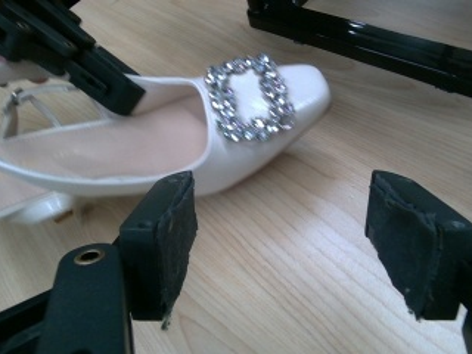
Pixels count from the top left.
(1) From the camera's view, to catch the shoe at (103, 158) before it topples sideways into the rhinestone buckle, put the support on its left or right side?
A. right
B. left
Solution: A
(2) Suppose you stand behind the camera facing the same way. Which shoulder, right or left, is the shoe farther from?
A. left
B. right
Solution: B
